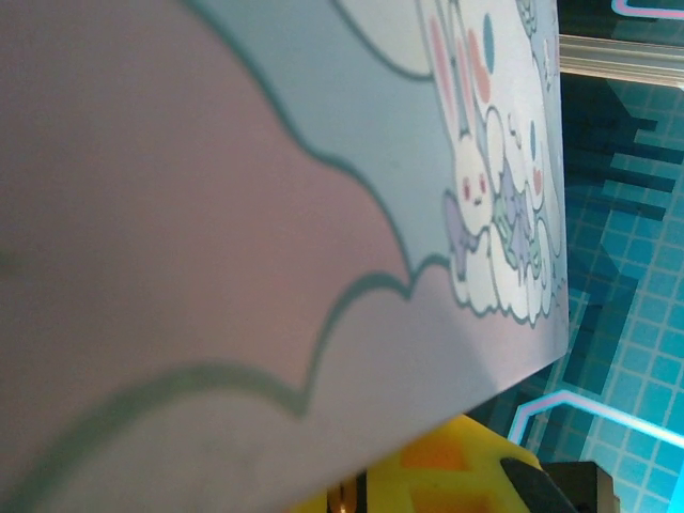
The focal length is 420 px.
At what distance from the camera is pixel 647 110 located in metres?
0.618

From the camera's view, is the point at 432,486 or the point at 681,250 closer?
the point at 432,486

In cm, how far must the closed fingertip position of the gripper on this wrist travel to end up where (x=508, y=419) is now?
62.6

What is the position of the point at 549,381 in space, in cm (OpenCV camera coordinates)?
(30.9, 18.6, 61.4)

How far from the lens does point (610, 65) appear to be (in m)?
0.626

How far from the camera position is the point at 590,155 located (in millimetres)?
637

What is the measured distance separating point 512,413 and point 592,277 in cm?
23.6

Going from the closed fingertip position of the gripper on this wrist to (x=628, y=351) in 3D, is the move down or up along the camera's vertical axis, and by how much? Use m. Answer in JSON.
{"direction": "down", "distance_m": 0.101}

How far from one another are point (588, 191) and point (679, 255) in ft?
0.487

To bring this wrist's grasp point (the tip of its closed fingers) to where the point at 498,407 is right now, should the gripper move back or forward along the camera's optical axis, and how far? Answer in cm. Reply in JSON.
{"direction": "forward", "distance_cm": 54.0}

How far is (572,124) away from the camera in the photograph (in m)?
0.652

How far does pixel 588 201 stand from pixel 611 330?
195mm

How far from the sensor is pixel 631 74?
2.032 ft

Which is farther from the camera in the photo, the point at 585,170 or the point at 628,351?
the point at 585,170

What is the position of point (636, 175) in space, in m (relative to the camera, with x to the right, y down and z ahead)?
(0.438, -0.119, 0.612)

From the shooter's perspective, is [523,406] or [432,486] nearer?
[432,486]

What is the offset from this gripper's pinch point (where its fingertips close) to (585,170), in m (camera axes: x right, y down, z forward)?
(0.375, -0.166, 0.544)

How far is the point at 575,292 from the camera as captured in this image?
61.9 cm

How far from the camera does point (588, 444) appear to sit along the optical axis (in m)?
0.586

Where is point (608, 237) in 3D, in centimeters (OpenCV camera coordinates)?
(39.7, -2.7, 61.4)

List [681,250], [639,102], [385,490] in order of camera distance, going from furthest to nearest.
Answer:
[639,102]
[681,250]
[385,490]

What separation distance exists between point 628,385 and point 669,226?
234 millimetres

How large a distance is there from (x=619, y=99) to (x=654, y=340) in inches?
14.29

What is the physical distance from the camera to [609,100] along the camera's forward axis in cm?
63.8

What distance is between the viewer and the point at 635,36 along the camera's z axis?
597 millimetres

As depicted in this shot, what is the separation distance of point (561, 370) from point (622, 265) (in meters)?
0.177

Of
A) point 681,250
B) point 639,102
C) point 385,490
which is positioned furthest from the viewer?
point 639,102
